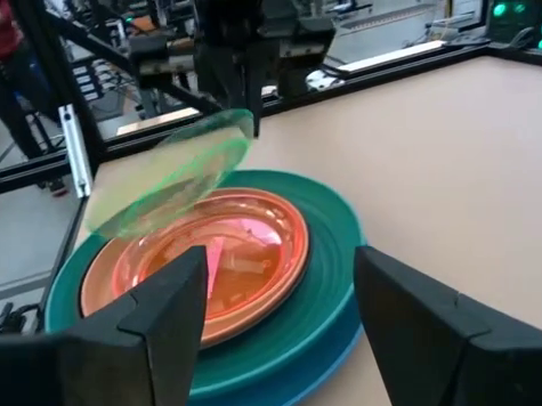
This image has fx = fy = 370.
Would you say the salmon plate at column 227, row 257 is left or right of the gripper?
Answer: left
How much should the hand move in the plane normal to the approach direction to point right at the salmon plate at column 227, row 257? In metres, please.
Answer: left: 0.030 metres, down: 0.090 metres
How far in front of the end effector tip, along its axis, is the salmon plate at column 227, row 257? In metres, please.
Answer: 0.176 metres
